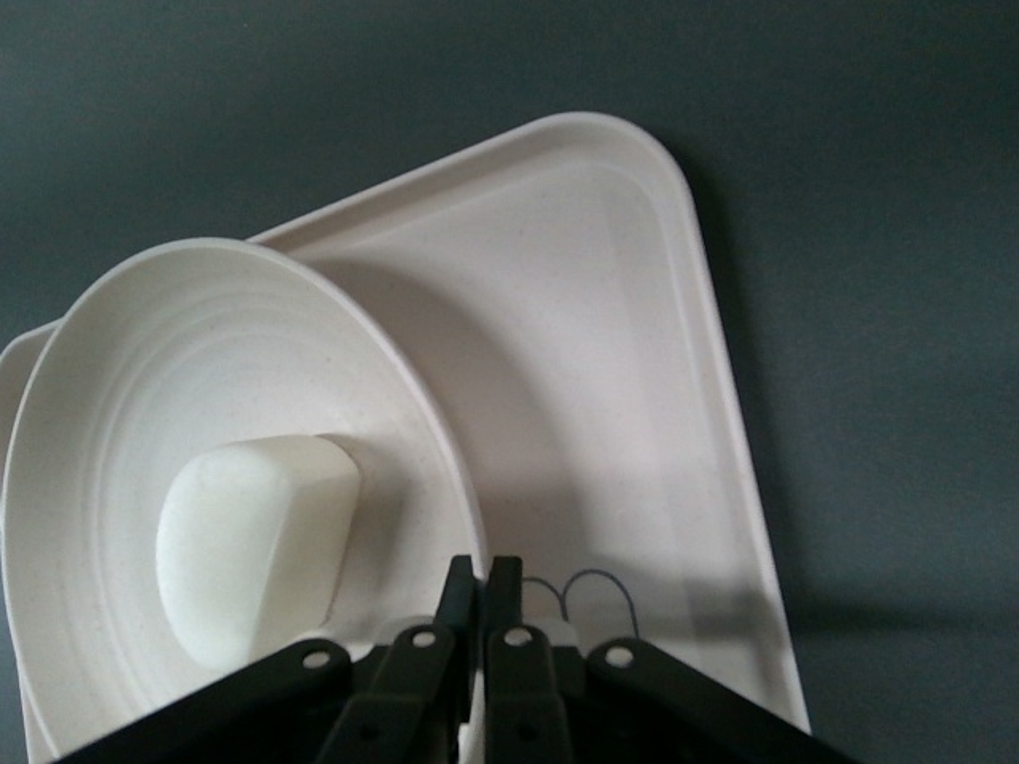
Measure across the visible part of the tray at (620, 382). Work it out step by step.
Physical size ≈ 15.8 cm
Edges: (438, 166), (787, 626)
Size in the image = √((787 - 438)² + (626 - 166)²) = 577 px
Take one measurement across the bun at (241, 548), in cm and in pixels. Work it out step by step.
Physical size ≈ 4.8 cm
Edges: (159, 529), (342, 572)
Size in the image = √((342 - 159)² + (572 - 529)²) = 188 px
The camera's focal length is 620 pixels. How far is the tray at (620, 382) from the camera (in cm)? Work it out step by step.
Distance = focal length × physical size / size in the image = 620 × 15.8 / 577 = 17.0 cm
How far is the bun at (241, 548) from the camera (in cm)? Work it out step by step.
Distance = focal length × physical size / size in the image = 620 × 4.8 / 188 = 15.8 cm
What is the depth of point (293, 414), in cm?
18.8
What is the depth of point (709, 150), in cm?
16.1
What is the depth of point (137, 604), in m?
0.20
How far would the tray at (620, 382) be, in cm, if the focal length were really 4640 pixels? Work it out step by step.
Distance = focal length × physical size / size in the image = 4640 × 15.8 / 577 = 127.1 cm
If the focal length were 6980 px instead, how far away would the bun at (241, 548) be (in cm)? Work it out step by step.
Distance = focal length × physical size / size in the image = 6980 × 4.8 / 188 = 178.2 cm
